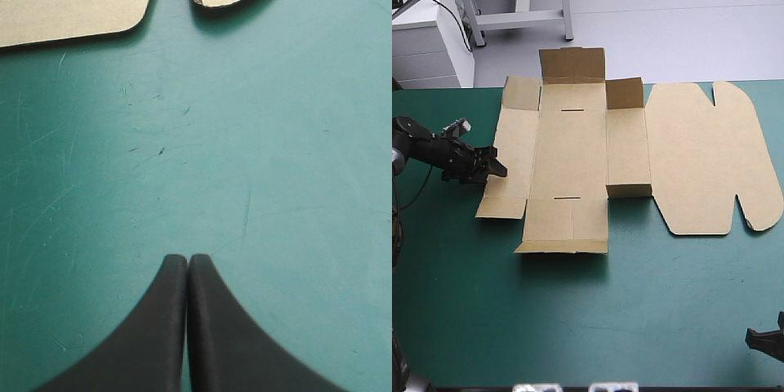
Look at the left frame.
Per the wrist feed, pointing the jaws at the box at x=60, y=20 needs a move up.
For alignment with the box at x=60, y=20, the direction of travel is left.
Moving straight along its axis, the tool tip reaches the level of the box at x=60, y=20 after twenty-one centimetres.
